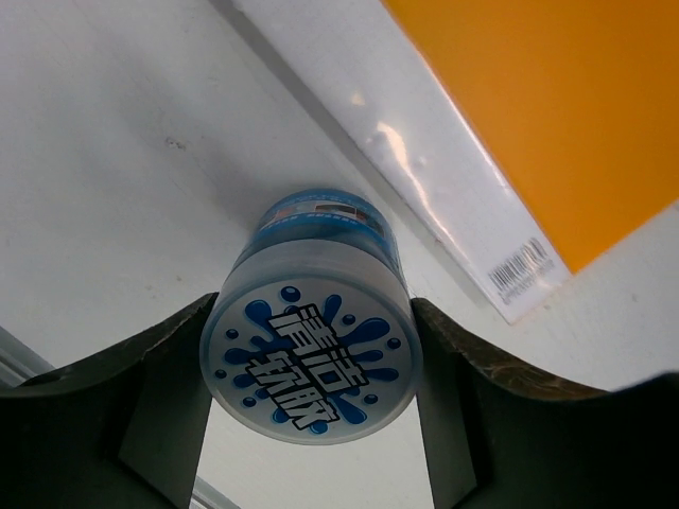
how far between the point at <171, 106> and the small round jar seen at <309, 371>
Measure in cm. Roughly is fine.

12

how far between the point at <603, 259> and the point at <177, 42>
Measure in cm. Roughly is fine.

21

how far between the point at <595, 60> and the point at <70, 373>
Measure in cm. Roughly is fine.

19

how far between the point at <611, 54> and the point at <425, 492>
Measure in cm. Roughly is fine.

26

